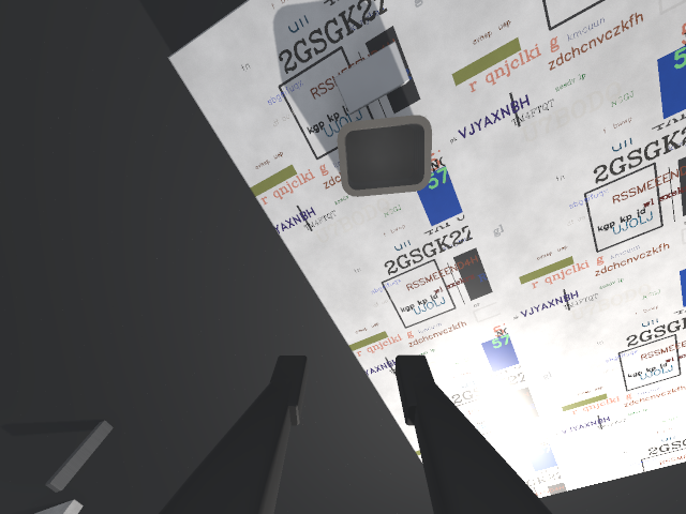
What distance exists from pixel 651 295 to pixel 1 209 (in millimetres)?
1914

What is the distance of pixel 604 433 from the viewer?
1.654ft

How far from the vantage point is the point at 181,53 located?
1.011 feet

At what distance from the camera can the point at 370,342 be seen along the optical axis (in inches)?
17.49

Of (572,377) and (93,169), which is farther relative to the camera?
(93,169)

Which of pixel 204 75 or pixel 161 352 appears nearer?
pixel 204 75

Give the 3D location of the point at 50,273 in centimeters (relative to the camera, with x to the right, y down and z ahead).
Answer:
(-123.9, 7.0, 123.8)

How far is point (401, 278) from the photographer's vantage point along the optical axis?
1.320 ft

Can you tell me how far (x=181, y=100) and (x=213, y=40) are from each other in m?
0.836

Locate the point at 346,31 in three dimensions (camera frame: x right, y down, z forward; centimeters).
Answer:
(0.4, -23.0, 29.7)

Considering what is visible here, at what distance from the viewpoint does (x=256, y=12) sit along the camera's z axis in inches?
11.55

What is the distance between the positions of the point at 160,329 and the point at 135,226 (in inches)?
19.21

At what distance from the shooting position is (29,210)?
1.133 metres

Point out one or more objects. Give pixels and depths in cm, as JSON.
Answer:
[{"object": "box", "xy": [372, 78], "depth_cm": 29.5}, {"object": "bin", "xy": [385, 155], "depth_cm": 33.9}]

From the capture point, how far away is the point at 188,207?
1.111 m

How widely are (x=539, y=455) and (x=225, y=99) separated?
754 millimetres

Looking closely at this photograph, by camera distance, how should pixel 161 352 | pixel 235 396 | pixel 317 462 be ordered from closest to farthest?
pixel 161 352
pixel 235 396
pixel 317 462

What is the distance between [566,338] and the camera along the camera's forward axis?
1.418 feet
